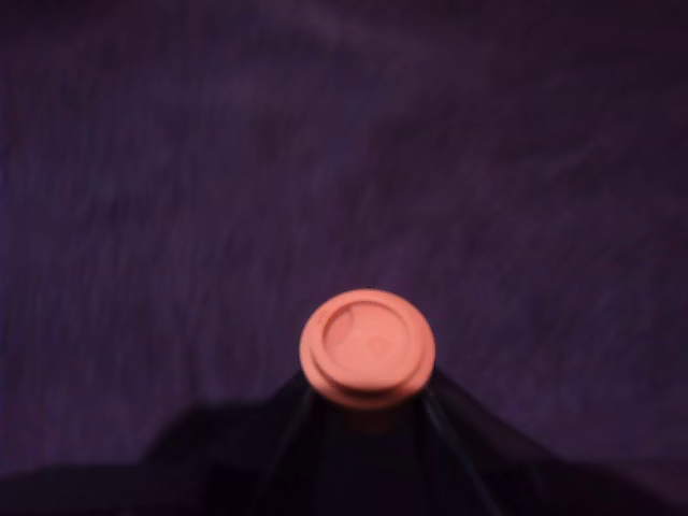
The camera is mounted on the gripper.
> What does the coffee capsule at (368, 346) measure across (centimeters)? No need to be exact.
3 cm
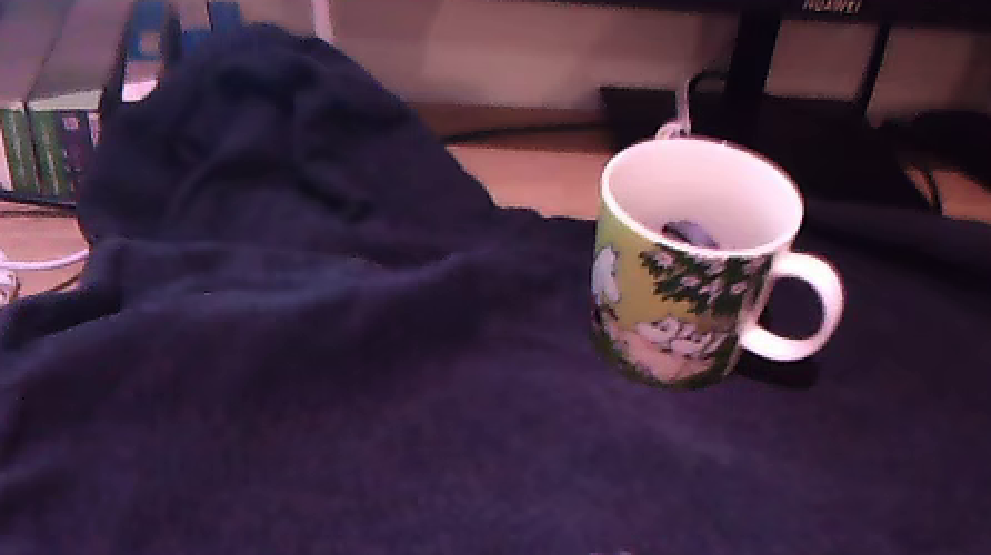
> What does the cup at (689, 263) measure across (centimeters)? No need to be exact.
11 cm
